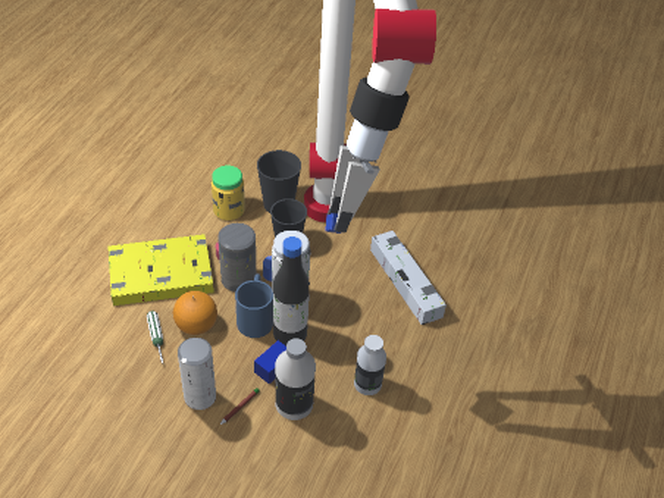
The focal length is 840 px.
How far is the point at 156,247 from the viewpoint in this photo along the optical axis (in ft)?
5.135

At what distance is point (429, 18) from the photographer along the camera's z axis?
1065 millimetres

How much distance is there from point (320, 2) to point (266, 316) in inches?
43.33

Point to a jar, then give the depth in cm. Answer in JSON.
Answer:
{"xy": [228, 193], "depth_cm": 160.1}

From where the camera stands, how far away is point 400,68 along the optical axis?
1089 millimetres

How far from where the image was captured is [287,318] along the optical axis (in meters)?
1.400

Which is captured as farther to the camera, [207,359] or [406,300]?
[406,300]

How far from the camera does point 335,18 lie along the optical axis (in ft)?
4.426

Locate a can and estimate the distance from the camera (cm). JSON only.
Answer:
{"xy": [197, 373], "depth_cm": 128.2}

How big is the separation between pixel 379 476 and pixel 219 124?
907mm

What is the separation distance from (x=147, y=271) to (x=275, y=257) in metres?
0.265

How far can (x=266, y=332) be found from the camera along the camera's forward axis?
1.469 metres

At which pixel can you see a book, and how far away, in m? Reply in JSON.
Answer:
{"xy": [159, 269], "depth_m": 1.528}

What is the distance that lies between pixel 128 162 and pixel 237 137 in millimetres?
242

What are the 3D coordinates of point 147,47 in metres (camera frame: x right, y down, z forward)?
(-0.451, -0.492, 2.050)

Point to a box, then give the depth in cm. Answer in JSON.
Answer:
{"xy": [407, 278], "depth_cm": 153.0}

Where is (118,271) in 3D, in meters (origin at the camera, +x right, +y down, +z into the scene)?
(-0.392, 0.040, 1.521)

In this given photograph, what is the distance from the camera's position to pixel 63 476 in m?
1.266

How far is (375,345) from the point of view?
4.346 ft
